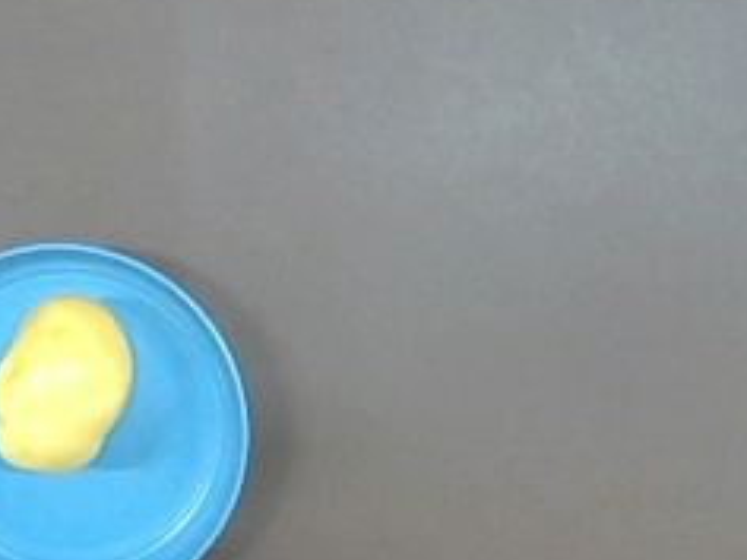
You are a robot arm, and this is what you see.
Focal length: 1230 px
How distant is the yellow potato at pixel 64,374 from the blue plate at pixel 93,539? approximately 110 mm
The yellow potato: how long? approximately 91 mm
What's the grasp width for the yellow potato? approximately 65 mm
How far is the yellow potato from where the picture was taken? approximately 605 mm
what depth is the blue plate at approximately 667 mm
